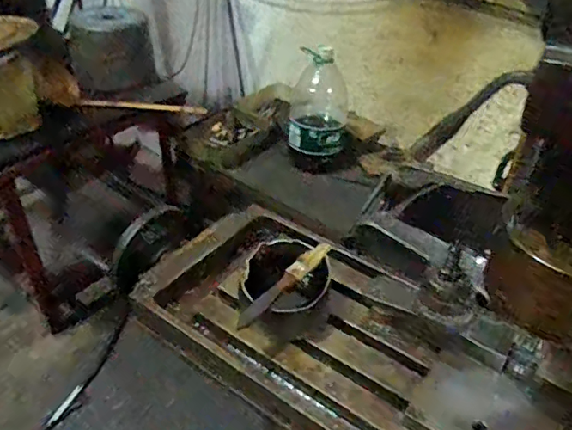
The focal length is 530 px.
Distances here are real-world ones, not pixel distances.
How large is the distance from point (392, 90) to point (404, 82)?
5.2 cm

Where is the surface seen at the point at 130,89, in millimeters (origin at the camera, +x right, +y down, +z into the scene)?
(-479, -386, 1622)

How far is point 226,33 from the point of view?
219.0cm

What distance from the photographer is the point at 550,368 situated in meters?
0.514

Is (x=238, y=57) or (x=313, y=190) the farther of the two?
(x=238, y=57)

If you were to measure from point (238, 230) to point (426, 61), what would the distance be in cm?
128.4

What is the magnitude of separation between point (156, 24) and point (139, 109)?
58.2 centimetres

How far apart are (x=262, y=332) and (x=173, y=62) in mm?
1818

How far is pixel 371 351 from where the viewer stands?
0.606 metres

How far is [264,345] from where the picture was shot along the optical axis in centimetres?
58.6

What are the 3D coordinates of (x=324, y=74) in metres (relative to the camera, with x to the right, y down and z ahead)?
(0.113, -0.416, 1.556)

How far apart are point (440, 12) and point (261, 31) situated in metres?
0.836

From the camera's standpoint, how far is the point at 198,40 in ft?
7.146

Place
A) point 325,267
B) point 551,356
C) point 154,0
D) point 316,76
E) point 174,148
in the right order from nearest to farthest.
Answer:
point 551,356 → point 325,267 → point 316,76 → point 174,148 → point 154,0

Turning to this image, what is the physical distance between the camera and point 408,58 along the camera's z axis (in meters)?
1.811

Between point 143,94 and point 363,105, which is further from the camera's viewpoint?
point 363,105

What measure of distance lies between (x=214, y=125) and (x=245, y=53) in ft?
2.050

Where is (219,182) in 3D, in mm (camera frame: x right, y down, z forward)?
(-236, -114, 1860)

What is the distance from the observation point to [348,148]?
1622 mm

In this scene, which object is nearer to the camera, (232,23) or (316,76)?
(316,76)

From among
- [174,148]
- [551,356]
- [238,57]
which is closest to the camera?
[551,356]

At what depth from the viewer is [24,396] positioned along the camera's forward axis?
134.3 cm

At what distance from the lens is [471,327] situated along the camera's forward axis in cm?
55.0
